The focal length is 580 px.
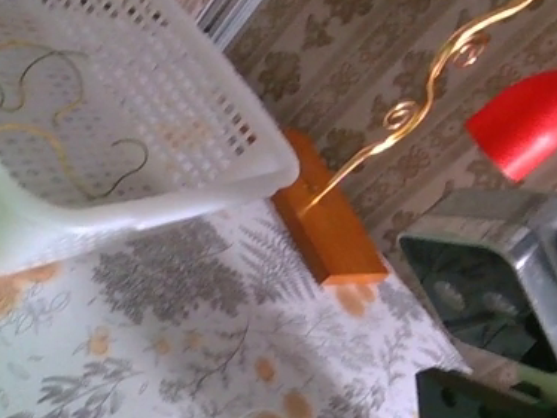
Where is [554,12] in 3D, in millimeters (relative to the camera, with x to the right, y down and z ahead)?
(293, -207, 650)

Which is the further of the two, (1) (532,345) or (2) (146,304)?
(2) (146,304)

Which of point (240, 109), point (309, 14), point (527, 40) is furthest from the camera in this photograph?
point (309, 14)

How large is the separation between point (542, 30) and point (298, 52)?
0.297m

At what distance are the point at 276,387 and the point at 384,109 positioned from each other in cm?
43.6

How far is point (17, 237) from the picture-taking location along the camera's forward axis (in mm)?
278

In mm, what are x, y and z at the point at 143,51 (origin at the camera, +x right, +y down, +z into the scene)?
(-115, -133, 502)

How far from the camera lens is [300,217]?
0.598 meters

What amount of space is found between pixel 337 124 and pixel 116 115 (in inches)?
14.10

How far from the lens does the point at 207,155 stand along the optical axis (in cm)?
48.0

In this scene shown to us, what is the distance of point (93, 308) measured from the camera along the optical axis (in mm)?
366

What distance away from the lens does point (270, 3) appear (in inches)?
32.01

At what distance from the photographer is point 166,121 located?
497 mm

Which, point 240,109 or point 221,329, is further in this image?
point 240,109

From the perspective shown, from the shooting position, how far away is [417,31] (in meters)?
0.723

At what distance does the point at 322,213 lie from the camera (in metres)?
0.635

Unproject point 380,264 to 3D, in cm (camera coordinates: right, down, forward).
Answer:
(11.2, 6.2, 64.7)

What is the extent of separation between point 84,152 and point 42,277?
5.05 inches

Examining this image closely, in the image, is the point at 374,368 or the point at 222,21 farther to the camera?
the point at 222,21

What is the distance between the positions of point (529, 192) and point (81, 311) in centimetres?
29.2

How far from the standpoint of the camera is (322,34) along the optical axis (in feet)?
2.569

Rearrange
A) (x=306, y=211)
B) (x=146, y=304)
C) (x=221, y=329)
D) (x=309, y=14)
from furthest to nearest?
(x=309, y=14) > (x=306, y=211) > (x=221, y=329) > (x=146, y=304)

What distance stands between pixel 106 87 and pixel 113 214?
27.6cm
